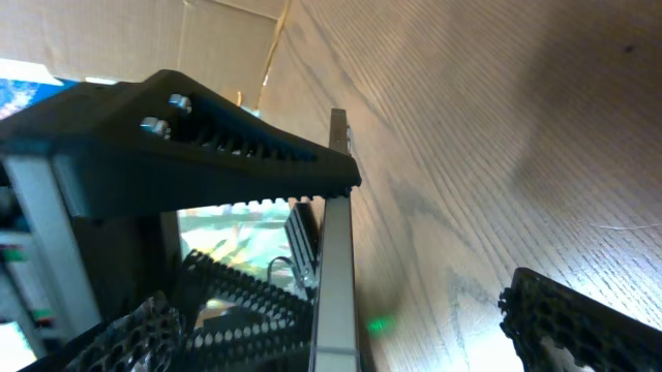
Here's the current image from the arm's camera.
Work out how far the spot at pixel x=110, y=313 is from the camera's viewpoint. approx. 0.102 m
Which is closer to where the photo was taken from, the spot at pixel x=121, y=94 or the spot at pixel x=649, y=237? the spot at pixel x=121, y=94
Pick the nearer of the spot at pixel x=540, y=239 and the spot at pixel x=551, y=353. the spot at pixel x=551, y=353
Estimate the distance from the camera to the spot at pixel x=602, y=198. approx. 0.191 m
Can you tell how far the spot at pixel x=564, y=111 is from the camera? approx. 0.211 m
